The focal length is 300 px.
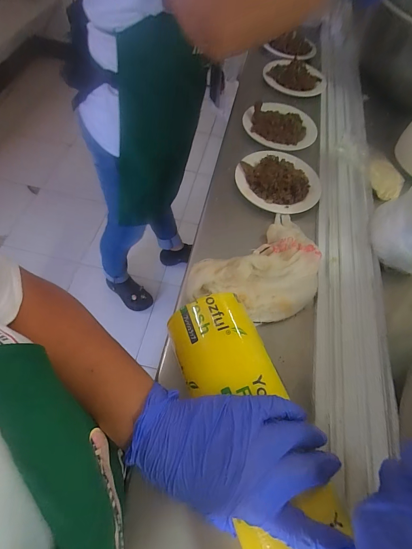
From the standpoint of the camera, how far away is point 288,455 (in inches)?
8.80

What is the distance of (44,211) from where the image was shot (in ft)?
5.86

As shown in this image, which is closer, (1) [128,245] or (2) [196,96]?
(2) [196,96]

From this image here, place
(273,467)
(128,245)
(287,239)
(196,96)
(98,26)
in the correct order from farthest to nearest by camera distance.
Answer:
(128,245), (196,96), (98,26), (287,239), (273,467)

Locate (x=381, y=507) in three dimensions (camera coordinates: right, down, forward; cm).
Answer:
(10.4, 13.8, 18.1)

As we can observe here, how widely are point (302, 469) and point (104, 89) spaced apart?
2.371 ft

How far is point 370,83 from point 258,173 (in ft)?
1.66

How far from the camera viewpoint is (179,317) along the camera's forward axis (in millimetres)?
320

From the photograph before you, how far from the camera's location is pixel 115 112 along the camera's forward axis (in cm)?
64.5

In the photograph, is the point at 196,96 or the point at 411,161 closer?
the point at 411,161

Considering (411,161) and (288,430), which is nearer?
(288,430)

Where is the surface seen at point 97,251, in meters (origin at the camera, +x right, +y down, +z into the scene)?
(-0.525, -0.111, 1.471)

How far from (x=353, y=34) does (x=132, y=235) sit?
912 millimetres

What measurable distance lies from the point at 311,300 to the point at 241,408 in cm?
22.5

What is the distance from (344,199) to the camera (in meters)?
0.54

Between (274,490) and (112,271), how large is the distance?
112.4 cm

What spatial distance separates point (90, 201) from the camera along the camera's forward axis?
1760 millimetres

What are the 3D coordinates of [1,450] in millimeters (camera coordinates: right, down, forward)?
(-105, 91, 157)

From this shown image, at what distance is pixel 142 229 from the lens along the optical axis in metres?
1.00

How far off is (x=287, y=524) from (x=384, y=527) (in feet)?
0.20

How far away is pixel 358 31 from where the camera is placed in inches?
34.53

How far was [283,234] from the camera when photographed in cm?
47.5

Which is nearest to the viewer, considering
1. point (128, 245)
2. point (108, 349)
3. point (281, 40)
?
point (108, 349)
